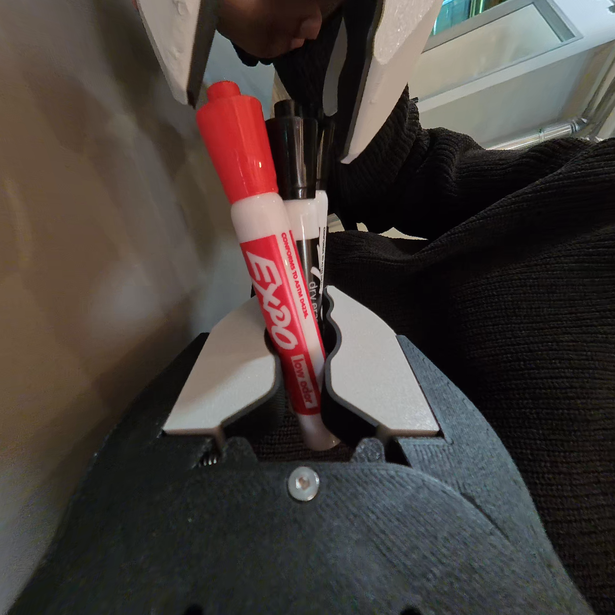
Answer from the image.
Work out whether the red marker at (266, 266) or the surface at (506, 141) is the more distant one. surface at (506, 141)
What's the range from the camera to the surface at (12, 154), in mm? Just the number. 72
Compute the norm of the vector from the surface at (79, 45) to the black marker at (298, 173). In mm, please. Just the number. 96
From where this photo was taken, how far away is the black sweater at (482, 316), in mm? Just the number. 199
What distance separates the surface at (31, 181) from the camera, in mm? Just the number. 76
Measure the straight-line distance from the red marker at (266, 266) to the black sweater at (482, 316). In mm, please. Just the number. 192
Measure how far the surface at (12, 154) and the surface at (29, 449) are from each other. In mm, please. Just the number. 81
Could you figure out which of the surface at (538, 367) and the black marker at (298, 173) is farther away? surface at (538, 367)
